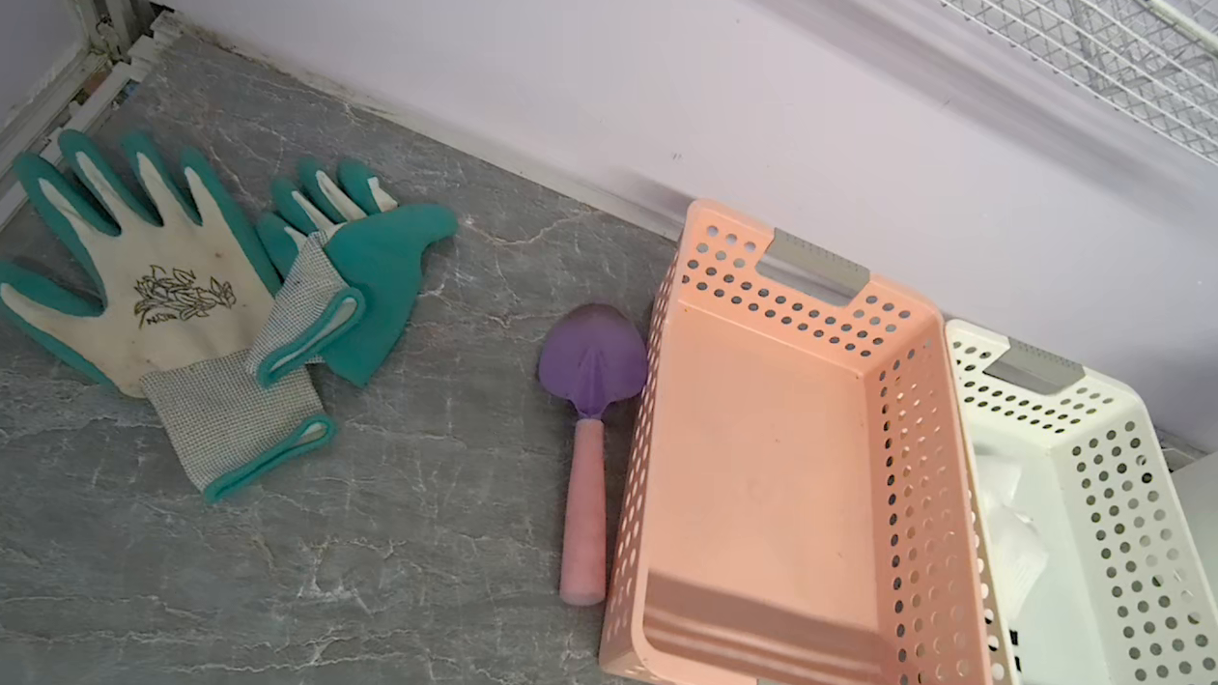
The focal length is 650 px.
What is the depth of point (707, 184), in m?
0.539
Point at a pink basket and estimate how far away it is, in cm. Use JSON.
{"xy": [797, 562], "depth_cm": 44.1}
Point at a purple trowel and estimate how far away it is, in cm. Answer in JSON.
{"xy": [591, 365], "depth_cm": 42.2}
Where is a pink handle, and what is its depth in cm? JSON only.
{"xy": [584, 522], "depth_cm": 37.4}
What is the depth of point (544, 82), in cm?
48.6
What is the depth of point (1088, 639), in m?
0.511
